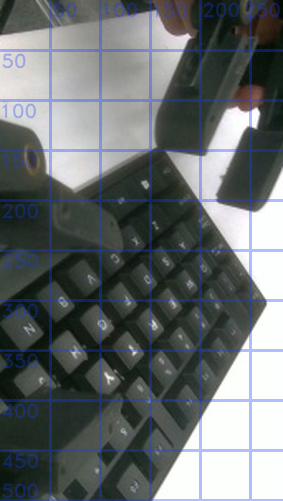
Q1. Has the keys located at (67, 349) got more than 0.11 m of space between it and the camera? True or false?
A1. true

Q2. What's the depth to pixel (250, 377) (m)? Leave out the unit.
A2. 0.243

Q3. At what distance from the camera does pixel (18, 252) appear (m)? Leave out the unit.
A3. 0.147

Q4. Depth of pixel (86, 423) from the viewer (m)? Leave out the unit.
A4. 0.078

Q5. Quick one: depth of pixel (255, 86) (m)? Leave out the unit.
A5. 0.210

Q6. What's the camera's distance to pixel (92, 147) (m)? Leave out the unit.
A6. 0.219

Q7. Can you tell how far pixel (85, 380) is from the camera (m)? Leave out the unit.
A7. 0.142

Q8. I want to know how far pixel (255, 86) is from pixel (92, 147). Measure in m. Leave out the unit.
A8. 0.096

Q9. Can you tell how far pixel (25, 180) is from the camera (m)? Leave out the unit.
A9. 0.064

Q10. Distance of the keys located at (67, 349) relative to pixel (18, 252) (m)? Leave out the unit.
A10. 0.044

